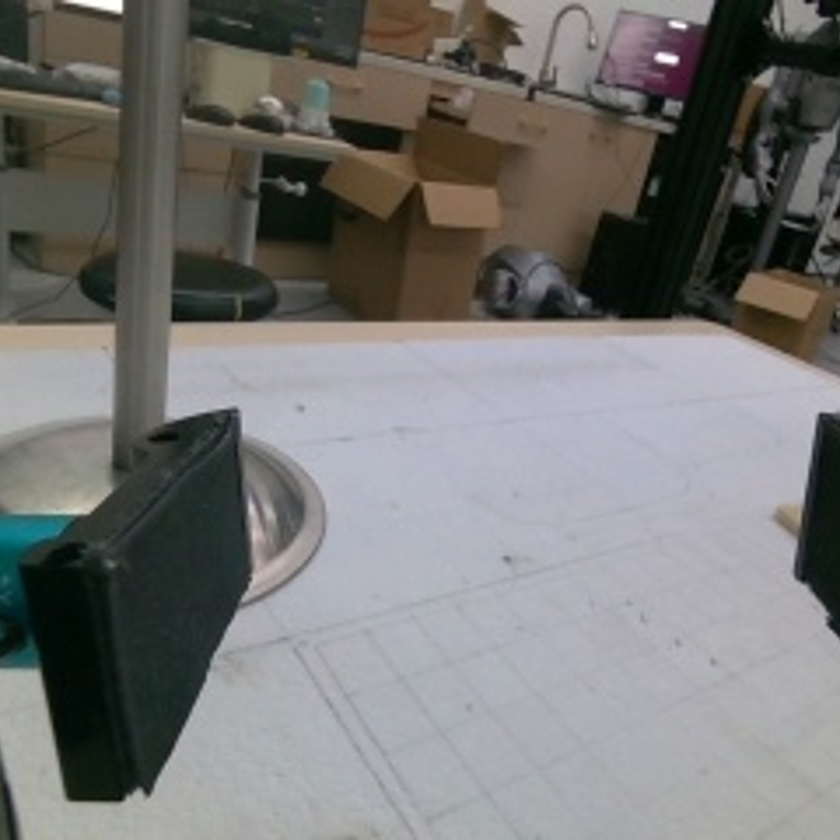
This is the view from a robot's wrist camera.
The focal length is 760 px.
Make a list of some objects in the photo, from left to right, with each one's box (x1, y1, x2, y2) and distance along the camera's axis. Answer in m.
black round stool: [77, 252, 276, 322], 1.196 m
cardboard box: [322, 119, 504, 318], 2.284 m
computer monitor: [598, 10, 707, 108], 3.482 m
cardboard box: [732, 270, 840, 360], 2.824 m

